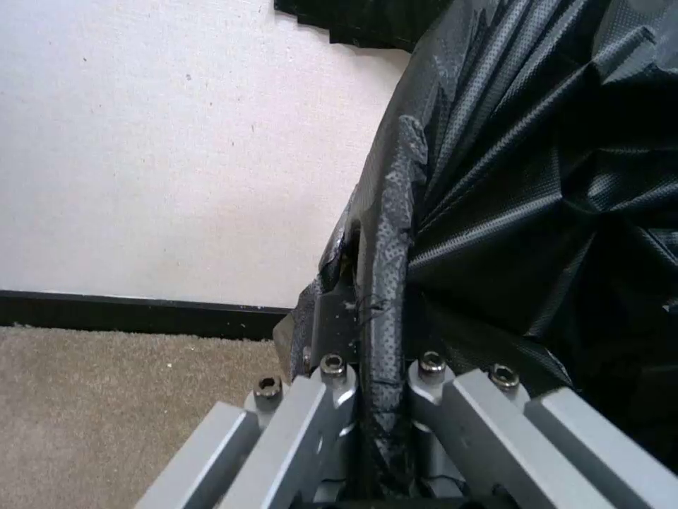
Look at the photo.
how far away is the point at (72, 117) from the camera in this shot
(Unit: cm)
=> 41.3 cm
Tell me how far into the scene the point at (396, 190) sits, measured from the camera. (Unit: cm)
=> 11.3 cm
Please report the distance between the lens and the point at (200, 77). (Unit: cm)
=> 40.8 cm
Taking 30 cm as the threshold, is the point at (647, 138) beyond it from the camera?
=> no
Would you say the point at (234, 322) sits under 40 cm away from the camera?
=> no
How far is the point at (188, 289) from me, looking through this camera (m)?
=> 0.553 m
